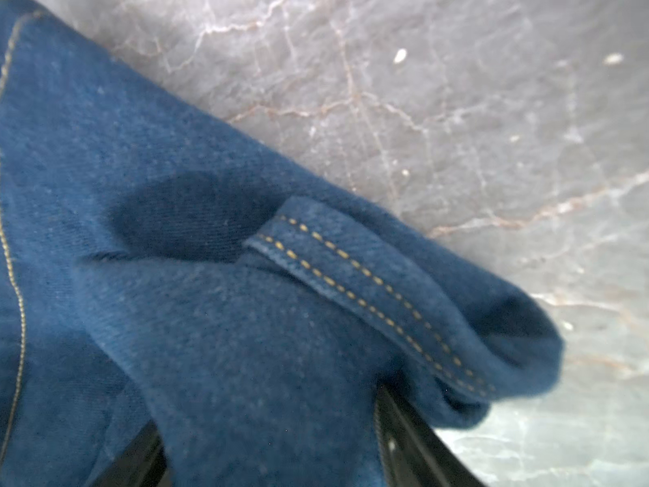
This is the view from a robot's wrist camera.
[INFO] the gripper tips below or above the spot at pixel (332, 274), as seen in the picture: Below
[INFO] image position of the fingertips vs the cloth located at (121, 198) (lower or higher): Lower
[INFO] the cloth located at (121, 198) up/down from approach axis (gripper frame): Up 2.4 inches
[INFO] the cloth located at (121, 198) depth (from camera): 3.5 inches
